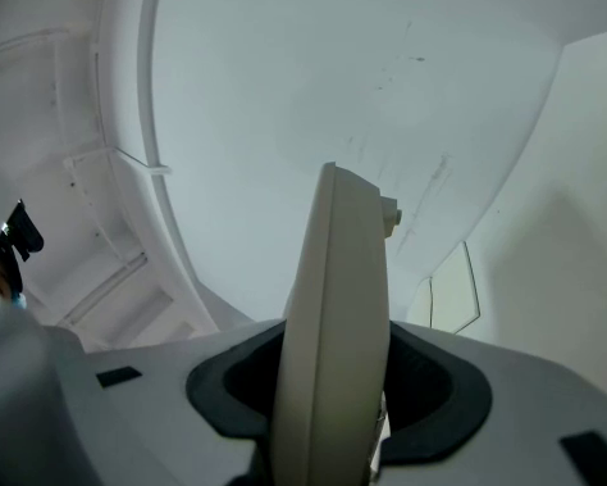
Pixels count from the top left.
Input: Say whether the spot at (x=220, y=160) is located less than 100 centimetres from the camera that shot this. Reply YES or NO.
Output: YES
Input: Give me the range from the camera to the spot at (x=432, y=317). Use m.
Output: 0.377 metres
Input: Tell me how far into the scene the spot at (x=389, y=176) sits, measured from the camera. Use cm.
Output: 39.3 centimetres
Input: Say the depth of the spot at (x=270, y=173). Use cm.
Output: 57.5 centimetres
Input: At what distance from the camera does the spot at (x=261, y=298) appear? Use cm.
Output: 114.6 centimetres
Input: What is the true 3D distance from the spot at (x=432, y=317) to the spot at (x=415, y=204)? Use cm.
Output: 27.2 centimetres
